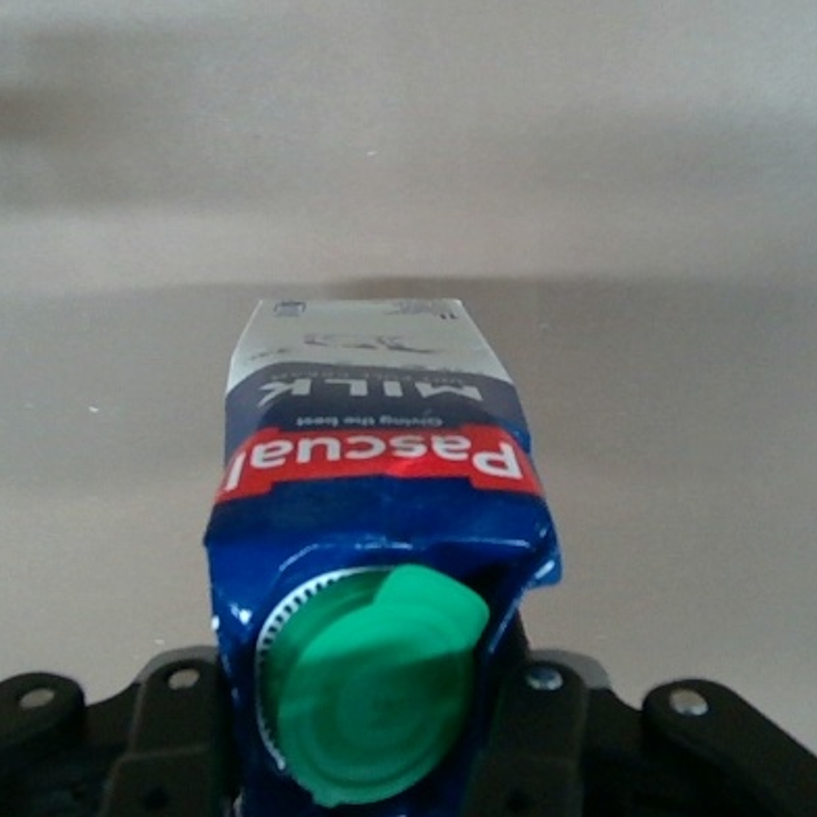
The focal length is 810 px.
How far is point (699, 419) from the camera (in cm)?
38.5
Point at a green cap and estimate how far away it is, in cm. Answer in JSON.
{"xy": [363, 674], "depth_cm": 11.4}
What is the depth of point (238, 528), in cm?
11.6
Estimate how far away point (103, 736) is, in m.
0.11
